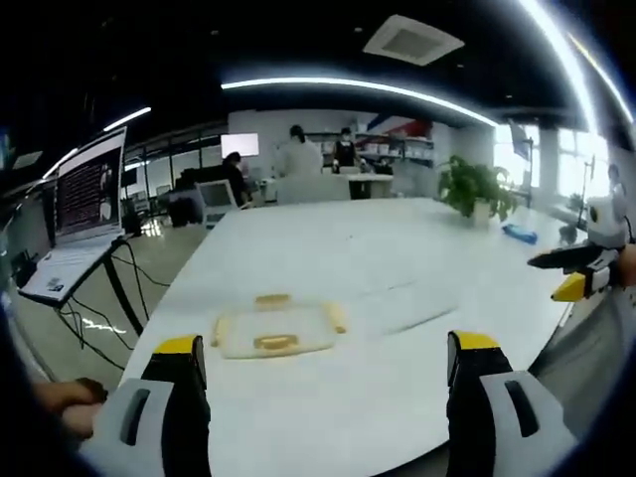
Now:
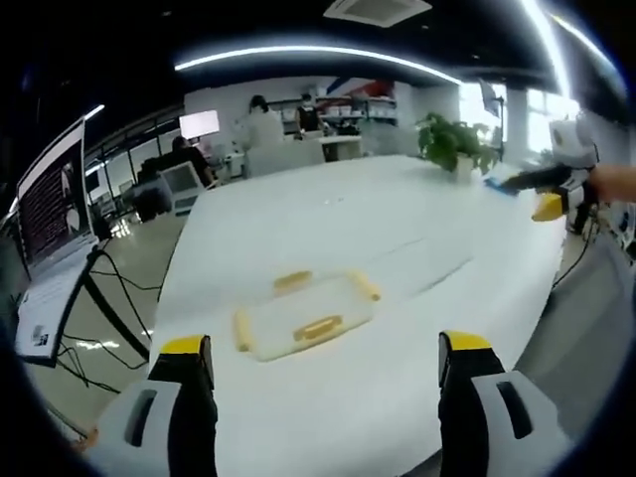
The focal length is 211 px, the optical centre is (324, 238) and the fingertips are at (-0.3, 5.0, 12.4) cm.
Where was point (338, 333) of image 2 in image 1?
[297, 352]
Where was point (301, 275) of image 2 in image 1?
[280, 297]
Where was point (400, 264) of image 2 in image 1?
[379, 304]
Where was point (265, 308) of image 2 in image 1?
[244, 318]
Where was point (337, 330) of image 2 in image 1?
[295, 349]
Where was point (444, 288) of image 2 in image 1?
[416, 333]
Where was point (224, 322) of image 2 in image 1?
[209, 323]
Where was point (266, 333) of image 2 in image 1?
[235, 337]
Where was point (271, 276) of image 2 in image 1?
[257, 293]
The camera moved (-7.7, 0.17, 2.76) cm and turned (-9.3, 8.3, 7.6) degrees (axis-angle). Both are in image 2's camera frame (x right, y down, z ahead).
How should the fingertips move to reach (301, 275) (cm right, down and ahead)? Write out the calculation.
Match in image 1: (280, 297)
Lens distortion: small
Corrected for the turn = (280, 297) rotated by (9.3, -8.3, -7.6) degrees = (255, 270)
Shift in x = 255 - 301 = -46 px
Pixels from centre = 255 - 324 = -69 px
Depth = (focal length · move right - pixels from centre · move ahead) / shift = (211 · (-7.7) - (-69) · 2.76) / (-46) = (-1624.7 - (-190.44)) / (-46) = -1434.26 / (-46) = 31.2 cm
Right of the camera = (x - centre x) · depth / focal length = (301 - 324) · 31.2 / 211 = -3.4 cm
Down from the camera = (y - centre y) · depth / focal length = (275 - 238) · 31.2 / 211 = 5.5 cm
From the fingertips = (right, down, depth) - fingertips = (-3.4, 5.5, 31.2) - (-0.3, 5.0, 12.4) = (-3.1, 0.5, 18.8) cm
Would the fingertips close on that exact spot? no
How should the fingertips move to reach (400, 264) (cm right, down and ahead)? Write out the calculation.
Match in image 1: (379, 304)
Lens distortion: small
Corrected for the turn = (379, 304) rotated by (9.3, -8.3, -7.6) degrees = (352, 261)
Shift in x = 352 - 400 = -48 px
Pixels from centre = 352 - 324 = 28 px
Depth = (focal length · move right - pixels from centre · move ahead) / shift = (211 · (-7.7) - 28 · 2.76) / (-48) = (-1624.7 - 77.28) / (-48) = -1701.98 / (-48) = 35.5 cm
Right of the camera ≈ 13.5 cm
Down from the camera ≈ 4.6 cm
From the fingertips = (right, down, depth) - fingertips = (13.5, 4.6, 35.5) - (-0.3, 5.0, 12.4) = (13.8, -0.4, 23.1) cm
Would the fingertips close on that exact spot? no
